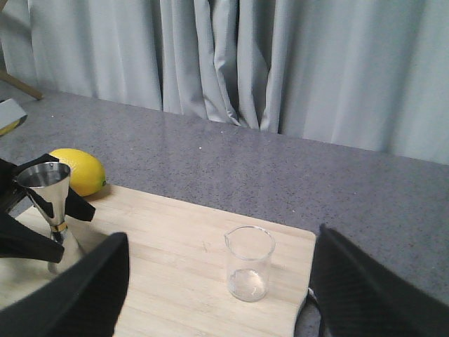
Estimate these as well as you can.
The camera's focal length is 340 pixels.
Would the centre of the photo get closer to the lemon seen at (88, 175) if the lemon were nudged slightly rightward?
Yes
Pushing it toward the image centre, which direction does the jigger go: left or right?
Right
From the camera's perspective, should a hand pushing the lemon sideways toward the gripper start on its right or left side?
Left
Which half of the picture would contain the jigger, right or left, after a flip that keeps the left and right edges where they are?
Left
